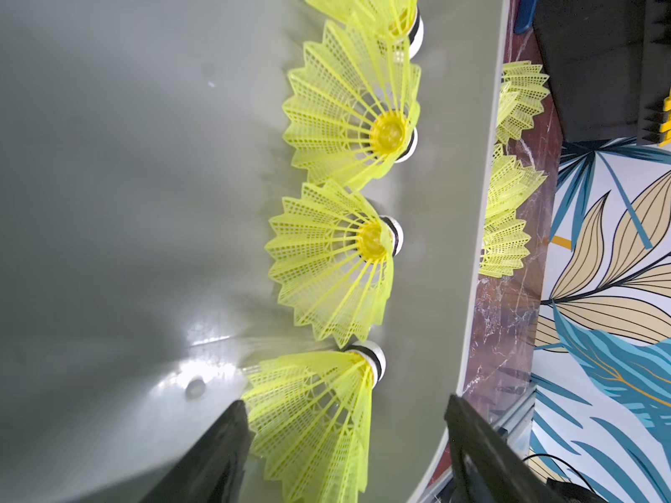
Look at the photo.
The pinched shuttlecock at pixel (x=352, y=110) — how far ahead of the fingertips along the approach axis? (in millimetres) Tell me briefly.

Around 87 mm to go.

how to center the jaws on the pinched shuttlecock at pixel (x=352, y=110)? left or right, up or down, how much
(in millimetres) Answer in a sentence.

Move the gripper 2 mm to the right and 83 mm up.

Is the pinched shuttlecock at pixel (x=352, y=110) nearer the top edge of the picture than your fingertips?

Yes.

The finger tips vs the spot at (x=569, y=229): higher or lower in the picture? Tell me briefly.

The finger tips are lower in the picture.

